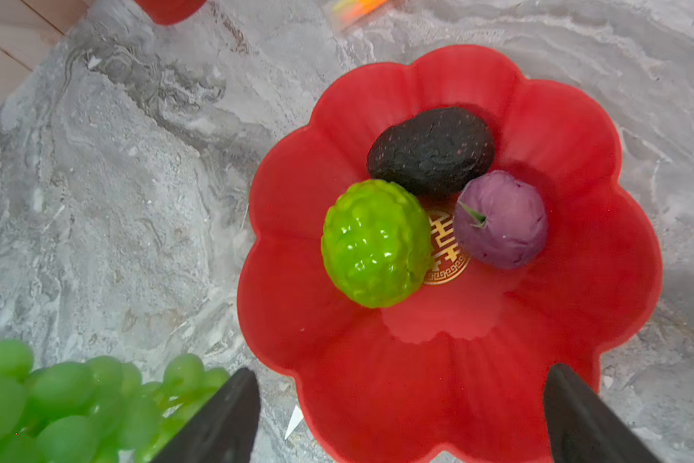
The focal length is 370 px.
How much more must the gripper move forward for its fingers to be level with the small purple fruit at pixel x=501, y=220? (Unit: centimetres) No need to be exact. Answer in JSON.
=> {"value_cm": 12}
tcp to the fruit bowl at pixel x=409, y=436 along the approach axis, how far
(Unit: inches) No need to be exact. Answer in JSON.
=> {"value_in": 2}
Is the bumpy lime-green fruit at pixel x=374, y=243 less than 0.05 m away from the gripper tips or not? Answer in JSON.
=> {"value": false}
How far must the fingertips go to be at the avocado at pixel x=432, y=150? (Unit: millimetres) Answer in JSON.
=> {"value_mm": 172}
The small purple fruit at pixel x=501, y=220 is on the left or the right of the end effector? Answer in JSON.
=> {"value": "right"}
